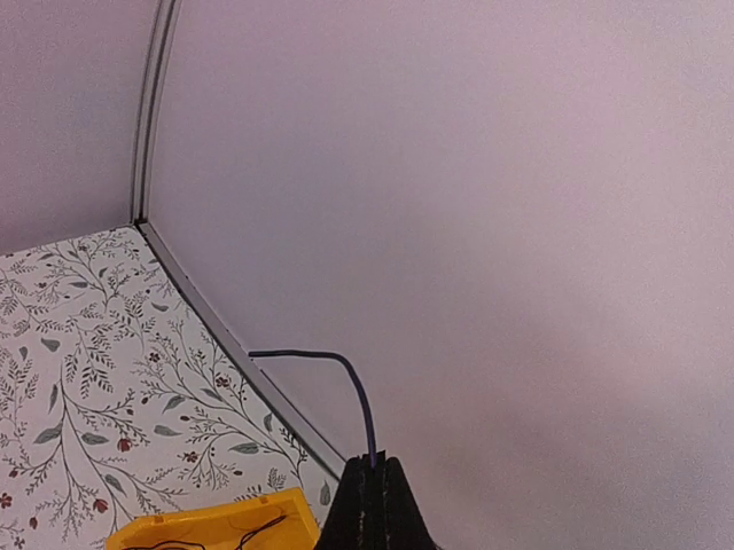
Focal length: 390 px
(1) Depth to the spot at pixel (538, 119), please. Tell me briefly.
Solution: It's roughly 223 millimetres from the lens.
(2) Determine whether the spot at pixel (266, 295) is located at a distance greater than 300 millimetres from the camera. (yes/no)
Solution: yes
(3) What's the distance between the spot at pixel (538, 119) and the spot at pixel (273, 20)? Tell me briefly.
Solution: The distance is about 299 millimetres.
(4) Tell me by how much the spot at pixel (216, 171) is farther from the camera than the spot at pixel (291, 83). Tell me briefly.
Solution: Around 117 millimetres deeper.
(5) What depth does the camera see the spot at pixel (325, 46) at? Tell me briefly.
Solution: About 316 millimetres from the camera.
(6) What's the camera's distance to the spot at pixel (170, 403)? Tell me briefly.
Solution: Its depth is about 391 millimetres.
